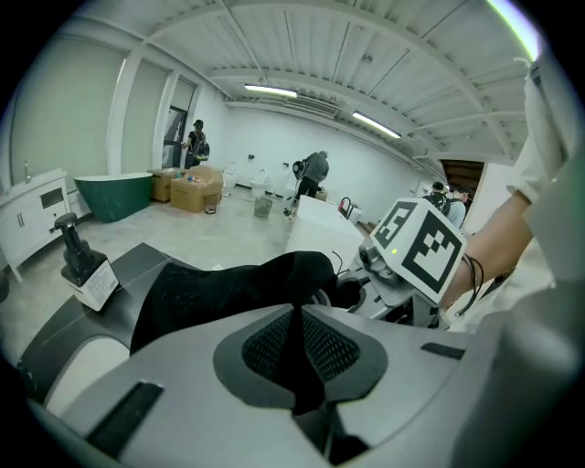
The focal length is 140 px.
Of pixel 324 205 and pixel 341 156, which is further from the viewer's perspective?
pixel 341 156

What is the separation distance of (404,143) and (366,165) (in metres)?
1.294

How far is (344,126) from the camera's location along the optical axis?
9.834 feet

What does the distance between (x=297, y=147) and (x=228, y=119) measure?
235.0cm

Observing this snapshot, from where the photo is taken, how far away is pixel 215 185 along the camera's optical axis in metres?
2.169

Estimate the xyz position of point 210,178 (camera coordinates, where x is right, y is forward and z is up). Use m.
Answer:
(-1.454, 2.079, 0.987)

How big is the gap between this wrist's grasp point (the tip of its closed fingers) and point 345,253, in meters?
1.463

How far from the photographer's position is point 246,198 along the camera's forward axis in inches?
126.65

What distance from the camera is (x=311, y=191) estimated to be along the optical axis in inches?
108.91

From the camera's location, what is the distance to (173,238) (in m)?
1.296

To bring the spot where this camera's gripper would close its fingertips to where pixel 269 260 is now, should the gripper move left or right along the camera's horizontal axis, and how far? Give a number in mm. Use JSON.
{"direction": "left", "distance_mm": 299}

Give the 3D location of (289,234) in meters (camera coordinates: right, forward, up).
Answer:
(-0.090, 2.245, 0.019)

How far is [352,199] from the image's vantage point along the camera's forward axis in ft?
13.094

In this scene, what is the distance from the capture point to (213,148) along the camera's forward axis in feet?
10.958

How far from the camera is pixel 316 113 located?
2.816 metres

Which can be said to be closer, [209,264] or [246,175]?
[209,264]

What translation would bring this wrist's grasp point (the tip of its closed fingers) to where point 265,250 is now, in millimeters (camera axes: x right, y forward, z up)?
(-369, 1565, -136)

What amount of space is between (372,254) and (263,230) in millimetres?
2046

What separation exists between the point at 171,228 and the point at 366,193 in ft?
15.284

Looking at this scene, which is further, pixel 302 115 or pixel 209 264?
pixel 302 115

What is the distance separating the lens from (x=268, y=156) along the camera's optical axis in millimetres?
3758

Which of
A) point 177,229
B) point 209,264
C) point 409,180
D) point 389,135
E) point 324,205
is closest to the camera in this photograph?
point 209,264

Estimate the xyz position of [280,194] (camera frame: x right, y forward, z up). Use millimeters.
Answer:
(-458, 4204, 1296)

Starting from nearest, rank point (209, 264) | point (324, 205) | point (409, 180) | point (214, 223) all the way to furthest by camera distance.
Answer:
point (209, 264) → point (214, 223) → point (324, 205) → point (409, 180)

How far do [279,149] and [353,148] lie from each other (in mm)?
2139

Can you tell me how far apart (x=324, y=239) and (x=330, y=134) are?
11.566ft

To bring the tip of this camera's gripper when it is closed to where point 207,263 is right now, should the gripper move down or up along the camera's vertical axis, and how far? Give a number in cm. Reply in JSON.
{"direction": "down", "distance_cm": 21.8}
